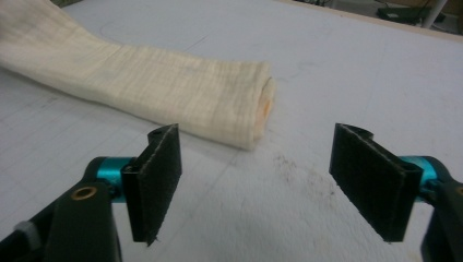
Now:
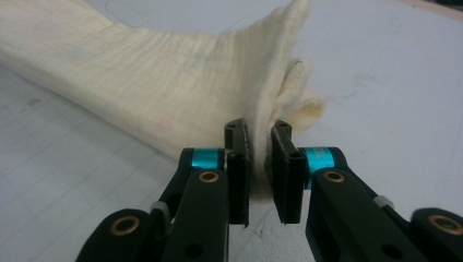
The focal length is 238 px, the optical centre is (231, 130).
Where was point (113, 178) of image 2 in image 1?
[122, 142]
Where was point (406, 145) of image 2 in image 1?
[336, 102]
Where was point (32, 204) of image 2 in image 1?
[62, 163]
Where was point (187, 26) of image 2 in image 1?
[168, 40]
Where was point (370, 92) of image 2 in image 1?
[310, 72]
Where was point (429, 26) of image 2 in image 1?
[352, 28]
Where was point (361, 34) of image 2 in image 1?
[303, 36]
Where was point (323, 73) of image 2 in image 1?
[275, 63]
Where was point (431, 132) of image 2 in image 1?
[353, 93]
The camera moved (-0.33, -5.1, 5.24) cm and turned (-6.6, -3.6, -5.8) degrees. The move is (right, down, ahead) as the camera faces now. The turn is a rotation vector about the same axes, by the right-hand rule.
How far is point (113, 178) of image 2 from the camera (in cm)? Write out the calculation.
Same point in image 1: (122, 142)
Lens distortion: small
With the camera's turn undone = (122, 142) rotated by (6.6, 3.6, 5.8) degrees = (140, 105)
Shift in y = 105 - 178 = -73 px
Pixels from centre = 105 - 130 = -25 px
Depth = (focal length * move down - pixels from centre * move ahead) / shift = (238 * (-5.1) - (-25) * 5.24) / (-73) = (-1213.8 - (-131)) / (-73) = -1082.8 / (-73) = 14.8 cm
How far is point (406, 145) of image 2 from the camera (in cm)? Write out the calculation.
Same point in image 1: (336, 102)
Lens distortion: small
With the camera's turn undone = (336, 102) rotated by (6.6, 3.6, 5.8) degrees = (360, 85)
Shift in y = 85 - 145 = -60 px
Pixels from centre = 85 - 130 = -45 px
Depth = (focal length * move down - pixels from centre * move ahead) / shift = (238 * (-5.1) - (-45) * 5.24) / (-60) = (-1213.8 - (-235.8)) / (-60) = -978 / (-60) = 16.3 cm
